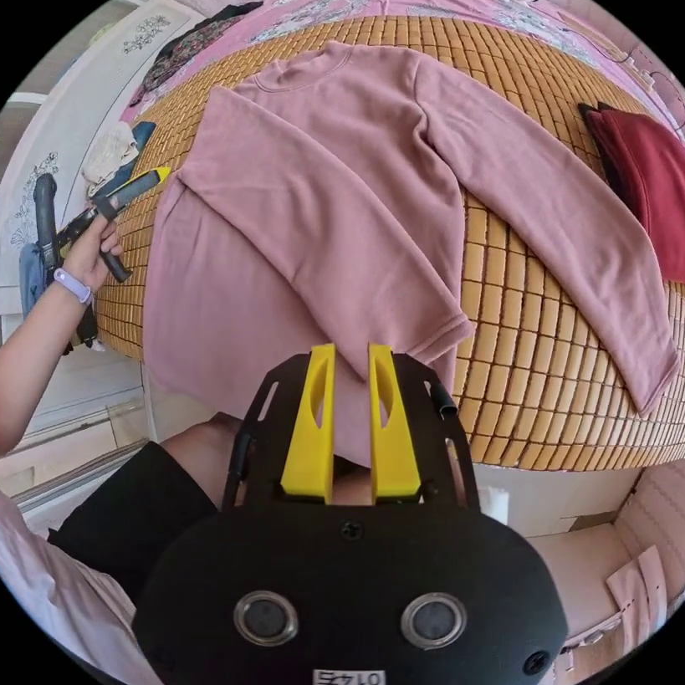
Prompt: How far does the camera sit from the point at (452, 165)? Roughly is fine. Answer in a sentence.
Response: The distance from the camera to the point at (452, 165) is 7 inches.

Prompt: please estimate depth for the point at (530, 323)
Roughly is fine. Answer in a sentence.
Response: The z-distance from the camera to the point at (530, 323) is 8 inches.

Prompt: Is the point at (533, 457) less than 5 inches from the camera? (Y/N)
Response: N

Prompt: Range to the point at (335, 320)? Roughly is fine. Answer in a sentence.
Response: Seen from the camera, the point at (335, 320) lies at a depth of 9 inches.

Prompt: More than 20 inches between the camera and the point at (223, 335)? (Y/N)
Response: N

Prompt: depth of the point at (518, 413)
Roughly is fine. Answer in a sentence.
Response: By my estimate, the point at (518, 413) is 8 inches from the camera.

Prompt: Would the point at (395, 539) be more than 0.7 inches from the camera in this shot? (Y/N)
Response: Y

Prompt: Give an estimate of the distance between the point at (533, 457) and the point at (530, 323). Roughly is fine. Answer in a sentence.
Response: The distance separating the point at (533, 457) and the point at (530, 323) is roughly 6 inches.

